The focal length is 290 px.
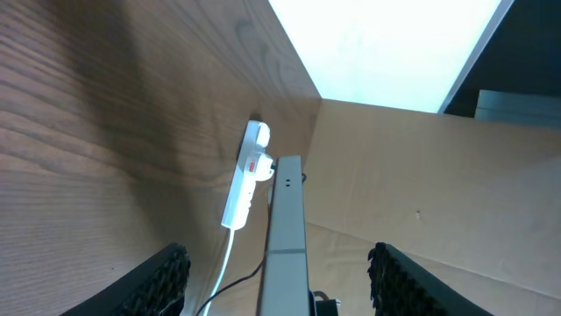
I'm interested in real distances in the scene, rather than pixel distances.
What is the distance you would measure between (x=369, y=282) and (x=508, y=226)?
0.38 meters

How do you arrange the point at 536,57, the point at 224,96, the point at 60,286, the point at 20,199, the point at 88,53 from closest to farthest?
the point at 20,199 < the point at 88,53 < the point at 60,286 < the point at 224,96 < the point at 536,57

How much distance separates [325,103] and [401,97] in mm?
252

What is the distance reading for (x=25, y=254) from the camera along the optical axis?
0.24 meters

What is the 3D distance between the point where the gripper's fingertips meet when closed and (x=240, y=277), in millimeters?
621

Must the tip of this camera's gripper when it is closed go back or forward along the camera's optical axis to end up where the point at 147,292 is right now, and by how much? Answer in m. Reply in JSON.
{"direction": "back", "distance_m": 0.026}

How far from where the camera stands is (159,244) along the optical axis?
1.263 feet

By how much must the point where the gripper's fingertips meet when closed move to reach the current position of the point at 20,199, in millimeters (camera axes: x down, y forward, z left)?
(-1, 129, 208)

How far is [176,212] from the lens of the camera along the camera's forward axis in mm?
403

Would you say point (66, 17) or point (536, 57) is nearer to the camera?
point (66, 17)

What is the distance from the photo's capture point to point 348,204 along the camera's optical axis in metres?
0.86

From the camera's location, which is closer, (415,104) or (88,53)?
(88,53)

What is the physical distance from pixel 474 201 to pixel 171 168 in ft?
2.50

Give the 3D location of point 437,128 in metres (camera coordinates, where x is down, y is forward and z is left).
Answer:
(-0.086, 0.815, -0.447)

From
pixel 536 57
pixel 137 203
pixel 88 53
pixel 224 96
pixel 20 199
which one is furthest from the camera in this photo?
pixel 536 57

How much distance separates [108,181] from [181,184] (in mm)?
113

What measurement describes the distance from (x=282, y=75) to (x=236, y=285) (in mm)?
487

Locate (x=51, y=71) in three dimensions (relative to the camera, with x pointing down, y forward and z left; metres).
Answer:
(-0.069, 0.224, 0.184)

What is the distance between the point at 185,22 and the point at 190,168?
0.628ft

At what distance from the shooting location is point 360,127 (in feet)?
2.95

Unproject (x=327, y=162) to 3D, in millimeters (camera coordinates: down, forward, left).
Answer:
(14, 911, -143)

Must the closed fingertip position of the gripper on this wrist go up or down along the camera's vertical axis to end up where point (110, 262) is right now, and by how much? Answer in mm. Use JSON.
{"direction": "down", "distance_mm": 83}

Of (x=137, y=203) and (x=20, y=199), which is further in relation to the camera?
(x=137, y=203)

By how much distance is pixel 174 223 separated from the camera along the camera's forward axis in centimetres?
40.5

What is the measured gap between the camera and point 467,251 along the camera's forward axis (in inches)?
28.83

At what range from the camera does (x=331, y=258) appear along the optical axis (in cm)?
84.3

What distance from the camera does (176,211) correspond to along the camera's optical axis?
402mm
